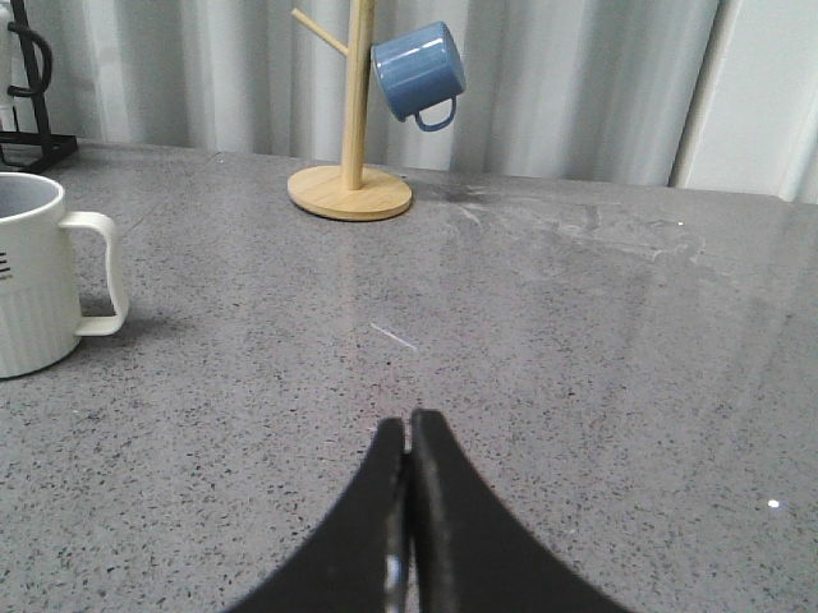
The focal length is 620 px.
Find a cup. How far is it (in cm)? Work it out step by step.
Position in the image: (418, 67)
Opposite edges: (385, 95), (462, 66)
Size in the image = sqrt((462 - 385)^2 + (95 - 66)^2) = 82 px
Real size ≈ 7.4 cm
Depth = focal length * real size / size in the image = 620 * 7.4 / 82 = 56.0 cm
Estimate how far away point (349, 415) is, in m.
0.34
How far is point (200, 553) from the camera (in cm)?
25.8
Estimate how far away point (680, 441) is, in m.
0.34
